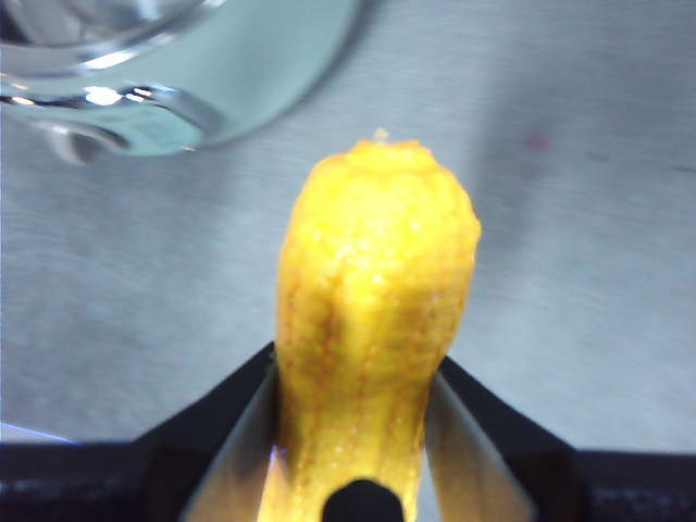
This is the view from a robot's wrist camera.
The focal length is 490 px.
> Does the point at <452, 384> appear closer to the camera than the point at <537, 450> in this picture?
No.
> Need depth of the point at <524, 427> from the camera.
~3.5 in.
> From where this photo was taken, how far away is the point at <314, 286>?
~3.7 in.
